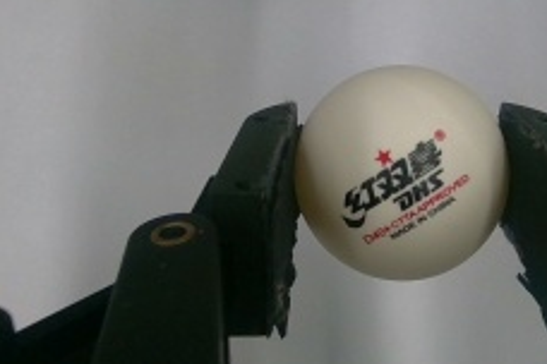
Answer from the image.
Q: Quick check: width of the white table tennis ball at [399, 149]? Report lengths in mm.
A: The white table tennis ball at [399, 149]: about 37 mm.
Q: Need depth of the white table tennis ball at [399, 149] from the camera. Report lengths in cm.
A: Approximately 8.2 cm.
